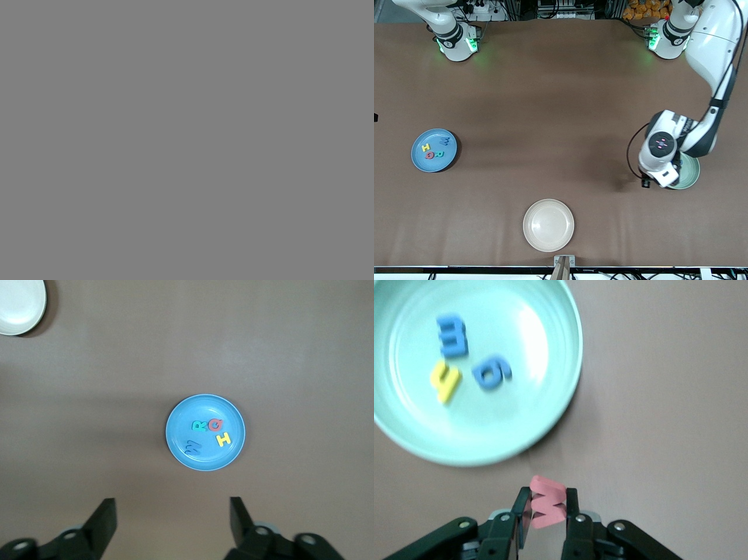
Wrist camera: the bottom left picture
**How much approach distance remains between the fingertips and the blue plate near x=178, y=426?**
Roughly 42.1 centimeters.

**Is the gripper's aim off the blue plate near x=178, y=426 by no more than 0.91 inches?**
yes

